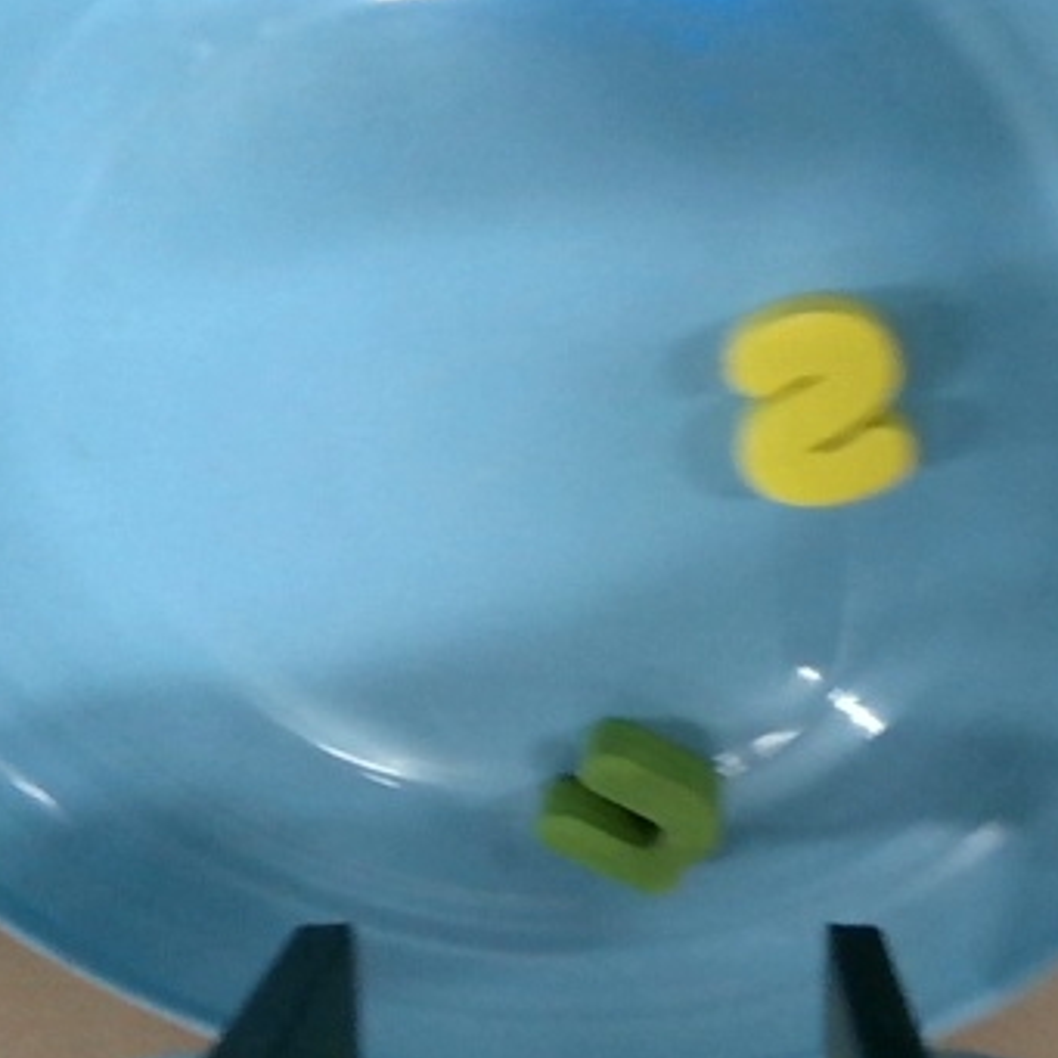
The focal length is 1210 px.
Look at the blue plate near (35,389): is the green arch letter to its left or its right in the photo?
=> right
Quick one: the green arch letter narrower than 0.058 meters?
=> yes
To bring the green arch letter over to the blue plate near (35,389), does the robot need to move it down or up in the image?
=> up
